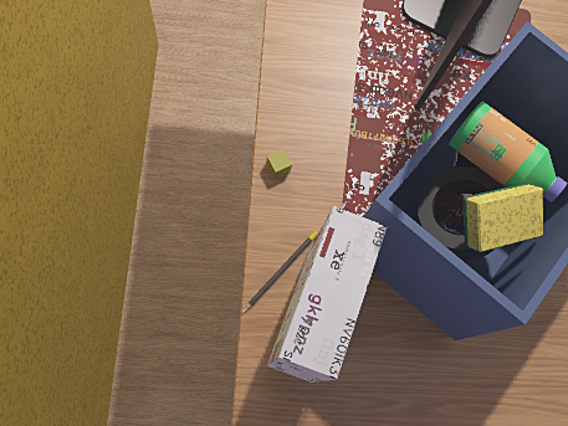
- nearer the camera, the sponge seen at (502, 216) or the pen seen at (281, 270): sponge
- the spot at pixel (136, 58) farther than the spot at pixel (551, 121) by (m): 0.73
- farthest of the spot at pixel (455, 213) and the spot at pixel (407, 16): spot at pixel (407, 16)
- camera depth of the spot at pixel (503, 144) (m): 0.74
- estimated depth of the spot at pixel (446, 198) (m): 0.85
